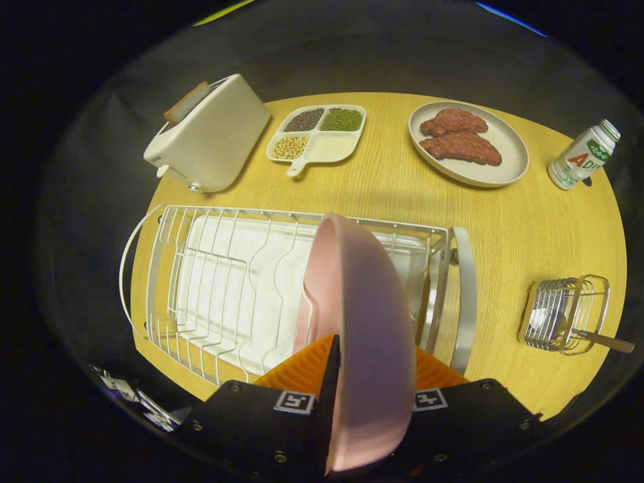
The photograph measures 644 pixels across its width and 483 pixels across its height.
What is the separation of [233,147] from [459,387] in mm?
426

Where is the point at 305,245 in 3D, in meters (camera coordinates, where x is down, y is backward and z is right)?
(0.006, -0.280, -0.021)

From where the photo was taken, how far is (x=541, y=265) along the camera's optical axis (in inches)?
7.29

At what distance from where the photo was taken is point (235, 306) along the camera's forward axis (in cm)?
29.0

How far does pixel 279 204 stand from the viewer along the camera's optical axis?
1.074 ft

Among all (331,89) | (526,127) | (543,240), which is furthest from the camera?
(331,89)

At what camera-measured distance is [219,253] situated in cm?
32.1

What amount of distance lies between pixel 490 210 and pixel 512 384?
0.294 meters

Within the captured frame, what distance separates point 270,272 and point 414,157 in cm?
28.2

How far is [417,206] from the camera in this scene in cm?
26.6

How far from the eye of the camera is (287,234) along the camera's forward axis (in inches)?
11.49

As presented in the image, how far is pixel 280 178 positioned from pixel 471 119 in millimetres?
356

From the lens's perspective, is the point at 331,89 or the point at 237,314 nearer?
the point at 237,314

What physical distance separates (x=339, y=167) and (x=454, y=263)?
0.781 ft

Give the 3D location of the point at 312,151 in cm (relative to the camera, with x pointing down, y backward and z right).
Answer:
(-16.5, -32.8, -2.0)

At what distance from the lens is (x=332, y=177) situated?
1.040 feet

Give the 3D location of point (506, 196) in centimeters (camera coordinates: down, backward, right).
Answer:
(-8.0, -22.8, 26.0)

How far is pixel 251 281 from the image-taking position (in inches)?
11.49

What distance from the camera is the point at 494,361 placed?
17.3 cm

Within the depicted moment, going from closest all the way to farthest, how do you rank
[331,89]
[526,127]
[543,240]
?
1. [543,240]
2. [526,127]
3. [331,89]

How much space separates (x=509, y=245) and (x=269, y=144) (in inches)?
16.66

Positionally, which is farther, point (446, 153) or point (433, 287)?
point (446, 153)

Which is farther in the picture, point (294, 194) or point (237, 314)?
point (294, 194)
